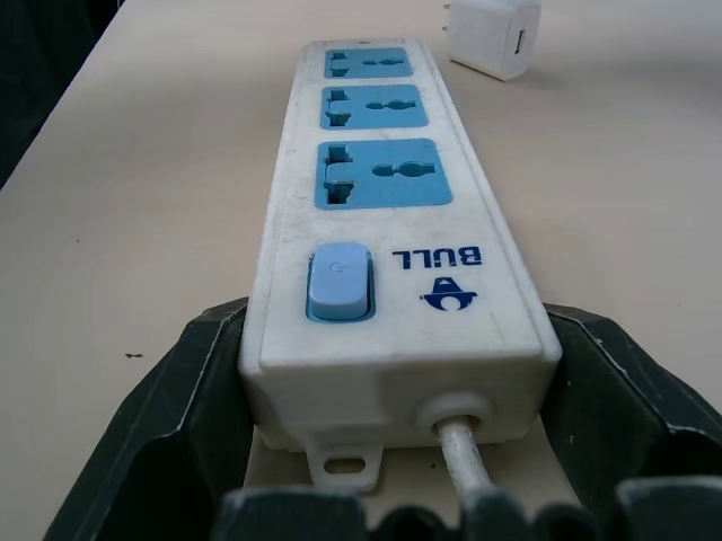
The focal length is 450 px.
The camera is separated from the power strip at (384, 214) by 10 cm.
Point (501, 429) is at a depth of 9 cm.
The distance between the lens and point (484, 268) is 9 cm.
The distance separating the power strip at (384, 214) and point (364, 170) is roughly 2 cm.
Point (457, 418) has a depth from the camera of 8 cm.
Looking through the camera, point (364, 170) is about 11 cm away.
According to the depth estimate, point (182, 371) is 7 cm from the camera.
